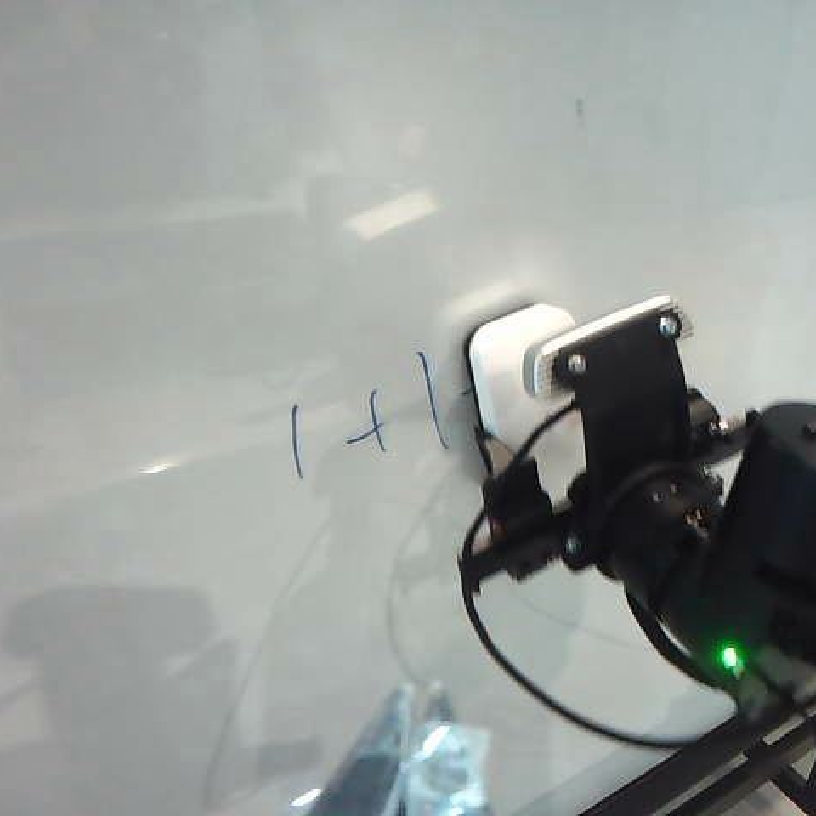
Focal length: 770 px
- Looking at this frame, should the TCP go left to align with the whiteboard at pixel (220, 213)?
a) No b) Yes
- b
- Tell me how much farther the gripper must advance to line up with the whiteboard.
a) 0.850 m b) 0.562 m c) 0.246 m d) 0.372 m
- c
